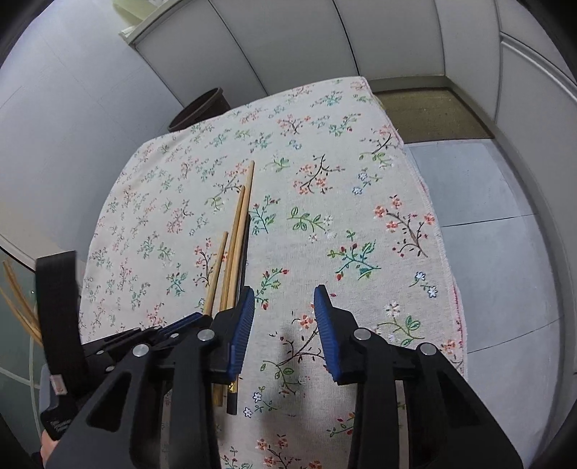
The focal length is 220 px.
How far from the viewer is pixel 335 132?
243 millimetres

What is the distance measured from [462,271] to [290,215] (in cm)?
42.7

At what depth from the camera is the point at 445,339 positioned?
0.358 ft

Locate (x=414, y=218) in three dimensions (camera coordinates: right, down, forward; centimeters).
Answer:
(10.7, -1.8, 16.1)

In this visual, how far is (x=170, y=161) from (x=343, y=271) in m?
0.417

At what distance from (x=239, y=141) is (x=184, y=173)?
0.116m

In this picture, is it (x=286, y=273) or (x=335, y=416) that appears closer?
(x=335, y=416)

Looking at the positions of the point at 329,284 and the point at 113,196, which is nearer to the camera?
the point at 329,284

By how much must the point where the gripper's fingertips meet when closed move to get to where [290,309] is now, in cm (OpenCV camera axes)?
(0.4, 1.9, 4.1)

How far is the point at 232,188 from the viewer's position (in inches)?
10.66

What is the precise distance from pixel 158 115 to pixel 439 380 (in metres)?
1.067

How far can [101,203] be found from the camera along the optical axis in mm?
519

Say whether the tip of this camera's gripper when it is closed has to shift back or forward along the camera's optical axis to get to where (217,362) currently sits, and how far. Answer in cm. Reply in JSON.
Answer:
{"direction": "back", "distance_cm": 6.3}

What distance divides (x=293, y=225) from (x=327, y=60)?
32.39 inches

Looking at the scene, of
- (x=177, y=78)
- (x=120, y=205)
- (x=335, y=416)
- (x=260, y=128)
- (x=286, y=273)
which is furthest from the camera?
(x=177, y=78)

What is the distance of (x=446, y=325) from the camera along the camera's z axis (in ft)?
0.372

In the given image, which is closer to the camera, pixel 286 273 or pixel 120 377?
pixel 120 377

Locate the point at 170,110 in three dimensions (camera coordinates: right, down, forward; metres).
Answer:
(-0.519, -0.583, 0.787)

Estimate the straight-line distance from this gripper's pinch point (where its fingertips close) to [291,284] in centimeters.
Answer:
5.2

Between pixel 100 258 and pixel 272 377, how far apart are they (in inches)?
17.65

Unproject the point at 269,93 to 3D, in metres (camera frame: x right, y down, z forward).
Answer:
(-0.062, -0.625, 0.803)

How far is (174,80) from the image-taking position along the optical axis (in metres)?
0.720

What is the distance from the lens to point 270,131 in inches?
11.74

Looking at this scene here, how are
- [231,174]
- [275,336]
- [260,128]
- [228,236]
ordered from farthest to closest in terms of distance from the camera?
[260,128] → [231,174] → [228,236] → [275,336]

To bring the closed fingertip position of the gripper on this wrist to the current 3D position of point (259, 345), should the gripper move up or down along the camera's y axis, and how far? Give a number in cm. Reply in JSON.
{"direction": "down", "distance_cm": 4.9}

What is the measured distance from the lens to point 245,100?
2.746 feet

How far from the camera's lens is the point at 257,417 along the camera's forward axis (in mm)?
133
